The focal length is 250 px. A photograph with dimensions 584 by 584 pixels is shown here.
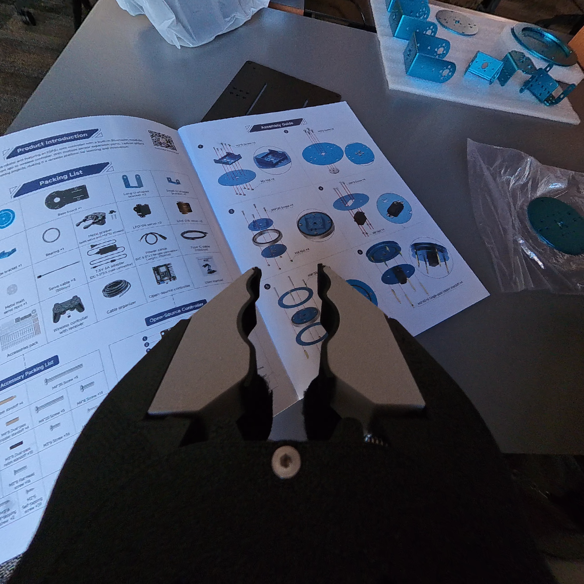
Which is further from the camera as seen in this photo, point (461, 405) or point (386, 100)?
point (386, 100)

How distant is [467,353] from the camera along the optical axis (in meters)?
0.211

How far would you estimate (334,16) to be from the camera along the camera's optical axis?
396 mm

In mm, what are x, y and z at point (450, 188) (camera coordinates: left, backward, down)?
(-184, -285, -121)

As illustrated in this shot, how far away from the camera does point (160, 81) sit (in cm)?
27.9

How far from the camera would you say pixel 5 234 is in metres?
0.174

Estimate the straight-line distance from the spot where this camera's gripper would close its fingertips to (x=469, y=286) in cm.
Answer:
19.2

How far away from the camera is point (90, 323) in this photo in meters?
0.157

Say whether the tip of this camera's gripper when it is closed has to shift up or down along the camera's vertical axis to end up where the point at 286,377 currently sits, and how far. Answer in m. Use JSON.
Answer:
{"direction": "down", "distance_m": 0.077}

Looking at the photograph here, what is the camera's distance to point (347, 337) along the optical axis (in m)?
0.086

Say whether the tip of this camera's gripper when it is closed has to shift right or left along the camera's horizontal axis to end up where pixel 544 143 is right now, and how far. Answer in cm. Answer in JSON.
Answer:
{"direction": "right", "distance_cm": 35.8}

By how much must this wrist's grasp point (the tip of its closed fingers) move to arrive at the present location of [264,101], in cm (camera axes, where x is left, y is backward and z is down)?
(3.3, -13.9, -21.3)

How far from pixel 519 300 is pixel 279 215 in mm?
248

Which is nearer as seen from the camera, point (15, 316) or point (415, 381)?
point (415, 381)

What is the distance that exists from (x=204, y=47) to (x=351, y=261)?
0.342m

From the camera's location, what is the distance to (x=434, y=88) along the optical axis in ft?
1.151

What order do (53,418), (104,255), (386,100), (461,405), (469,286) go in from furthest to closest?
1. (386,100)
2. (469,286)
3. (104,255)
4. (53,418)
5. (461,405)

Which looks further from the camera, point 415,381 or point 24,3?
point 24,3

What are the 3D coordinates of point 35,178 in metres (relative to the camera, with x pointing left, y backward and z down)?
(0.196, -0.187, -0.087)

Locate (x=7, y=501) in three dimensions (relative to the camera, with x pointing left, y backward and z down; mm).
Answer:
(154, -132, 113)

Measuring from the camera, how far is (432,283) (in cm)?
23.2

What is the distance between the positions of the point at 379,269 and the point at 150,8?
37.8cm

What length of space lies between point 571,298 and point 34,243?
475 millimetres

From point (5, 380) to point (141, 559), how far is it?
0.610ft

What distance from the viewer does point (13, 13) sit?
1404mm

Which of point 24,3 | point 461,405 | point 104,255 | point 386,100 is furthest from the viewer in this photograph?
point 24,3

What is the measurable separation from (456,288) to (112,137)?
337 millimetres
